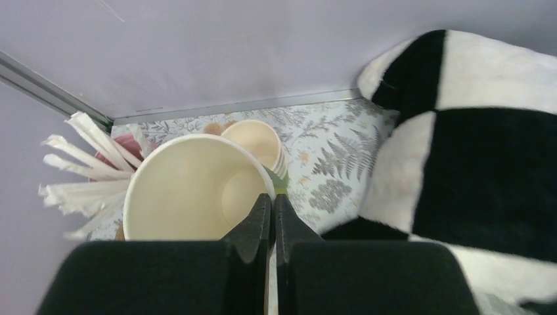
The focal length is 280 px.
the spot at pixel (410,199) or the spot at pixel (140,188) farther away = spot at pixel (410,199)
the spot at pixel (20,164) depth from viewpoint (centimetres) = 45.9
foreground pick, the spot at pixel (52,241) vs the spot at pixel (537,105) = spot at pixel (537,105)
the spot at pixel (241,205) depth value (centimetres) = 21.0
depth at the spot at pixel (6,186) (centimetres) = 43.7
